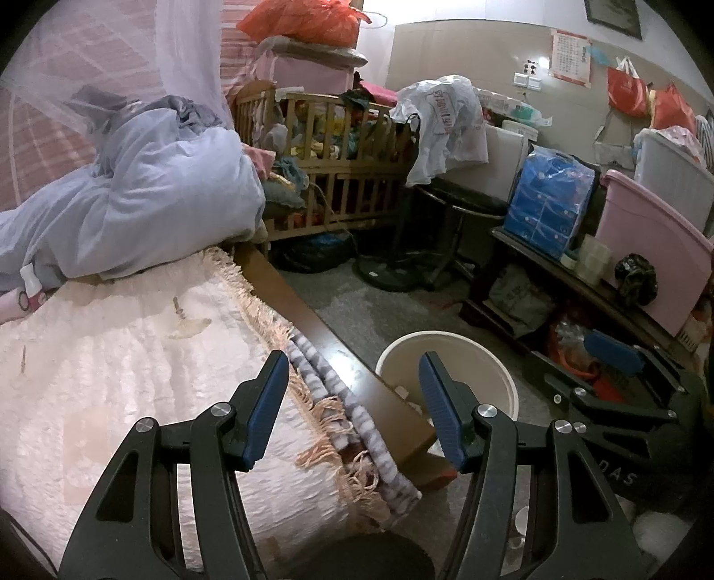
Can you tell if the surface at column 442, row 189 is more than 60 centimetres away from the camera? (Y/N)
Y.
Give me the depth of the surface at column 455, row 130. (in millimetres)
919 millimetres.
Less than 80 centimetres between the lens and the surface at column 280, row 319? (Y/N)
Y.
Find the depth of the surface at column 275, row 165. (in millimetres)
941 millimetres.
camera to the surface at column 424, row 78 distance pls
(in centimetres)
148.7 centimetres.
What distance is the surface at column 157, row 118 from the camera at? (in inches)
14.7 inches.
